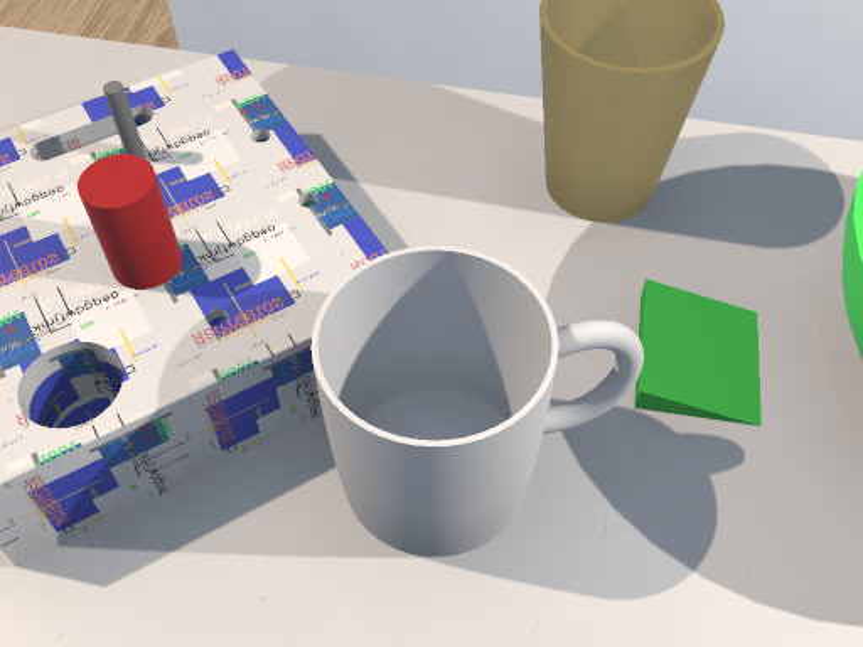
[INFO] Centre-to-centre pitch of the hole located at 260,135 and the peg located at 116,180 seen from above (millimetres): 81
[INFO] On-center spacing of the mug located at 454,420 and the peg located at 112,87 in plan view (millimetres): 177
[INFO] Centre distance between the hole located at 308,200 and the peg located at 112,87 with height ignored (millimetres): 80
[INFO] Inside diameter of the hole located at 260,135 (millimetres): 9
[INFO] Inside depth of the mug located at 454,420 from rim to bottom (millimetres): 83
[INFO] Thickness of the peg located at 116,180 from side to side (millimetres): 27
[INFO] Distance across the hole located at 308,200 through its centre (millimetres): 8
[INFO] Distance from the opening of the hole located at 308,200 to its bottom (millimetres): 5
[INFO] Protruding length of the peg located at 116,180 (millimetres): 44
